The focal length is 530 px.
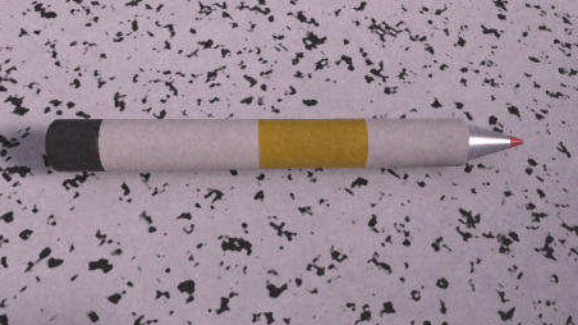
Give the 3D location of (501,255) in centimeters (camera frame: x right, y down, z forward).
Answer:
(6.6, 2.9, 16.0)

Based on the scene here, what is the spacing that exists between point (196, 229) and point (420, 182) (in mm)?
73

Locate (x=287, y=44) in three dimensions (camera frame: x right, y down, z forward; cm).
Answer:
(-0.1, -4.4, 19.8)

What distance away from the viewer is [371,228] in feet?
0.536

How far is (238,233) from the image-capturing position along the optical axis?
16.1 cm

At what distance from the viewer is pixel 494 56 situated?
7.88 inches

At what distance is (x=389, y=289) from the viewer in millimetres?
154

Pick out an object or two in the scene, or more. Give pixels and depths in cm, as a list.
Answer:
- marker [265, 143]: 16.0 cm

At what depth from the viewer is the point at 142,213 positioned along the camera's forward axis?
0.536 ft

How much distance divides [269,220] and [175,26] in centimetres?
8.4

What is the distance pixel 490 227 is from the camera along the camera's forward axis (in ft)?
0.541

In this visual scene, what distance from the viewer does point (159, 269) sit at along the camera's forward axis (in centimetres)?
15.5

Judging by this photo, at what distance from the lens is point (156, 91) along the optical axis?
185 mm
